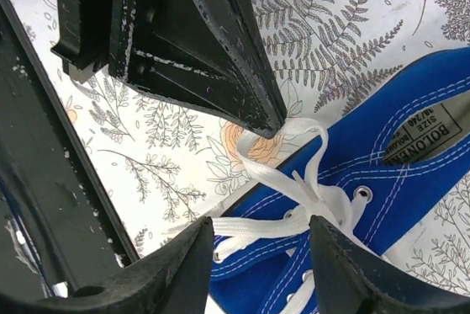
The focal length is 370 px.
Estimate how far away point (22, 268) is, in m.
0.274
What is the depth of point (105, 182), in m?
0.266
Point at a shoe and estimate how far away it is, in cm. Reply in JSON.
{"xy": [414, 138], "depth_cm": 21.1}
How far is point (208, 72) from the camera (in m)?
0.172
